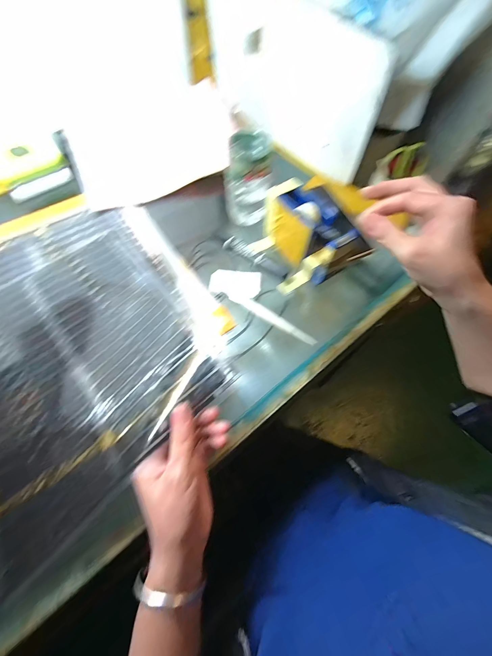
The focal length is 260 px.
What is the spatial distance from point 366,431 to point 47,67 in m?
1.54

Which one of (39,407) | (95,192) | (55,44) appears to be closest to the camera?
(39,407)

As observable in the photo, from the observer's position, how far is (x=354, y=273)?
23.90 inches

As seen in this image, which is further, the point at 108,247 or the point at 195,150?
the point at 195,150

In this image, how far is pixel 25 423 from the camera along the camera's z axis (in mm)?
295

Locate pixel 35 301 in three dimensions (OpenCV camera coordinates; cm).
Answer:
(-29.2, -3.6, 36.6)

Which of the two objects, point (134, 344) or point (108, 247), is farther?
point (108, 247)

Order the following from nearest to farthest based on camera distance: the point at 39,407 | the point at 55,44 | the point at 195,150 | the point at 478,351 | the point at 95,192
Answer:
the point at 478,351, the point at 39,407, the point at 95,192, the point at 195,150, the point at 55,44

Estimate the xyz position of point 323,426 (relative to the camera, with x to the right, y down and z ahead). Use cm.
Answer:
(33.3, 42.1, 112.9)

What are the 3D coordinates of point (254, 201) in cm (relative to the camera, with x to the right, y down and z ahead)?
(1.4, -21.4, 44.7)

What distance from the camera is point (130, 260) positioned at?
40.0cm

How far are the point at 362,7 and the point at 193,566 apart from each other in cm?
66.4

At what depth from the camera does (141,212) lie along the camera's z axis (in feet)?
1.51

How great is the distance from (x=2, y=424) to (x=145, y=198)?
39.7cm

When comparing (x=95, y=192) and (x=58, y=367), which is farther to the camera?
(x=95, y=192)

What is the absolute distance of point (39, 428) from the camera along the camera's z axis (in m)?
0.29

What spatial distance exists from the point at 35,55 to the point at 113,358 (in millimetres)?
938

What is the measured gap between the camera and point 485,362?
268mm

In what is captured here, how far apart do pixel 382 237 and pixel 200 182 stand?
1.250ft

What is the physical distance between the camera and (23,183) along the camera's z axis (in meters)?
0.48

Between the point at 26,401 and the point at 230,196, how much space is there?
393 mm

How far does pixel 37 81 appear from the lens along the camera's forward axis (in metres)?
0.72

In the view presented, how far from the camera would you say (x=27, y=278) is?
0.39 meters
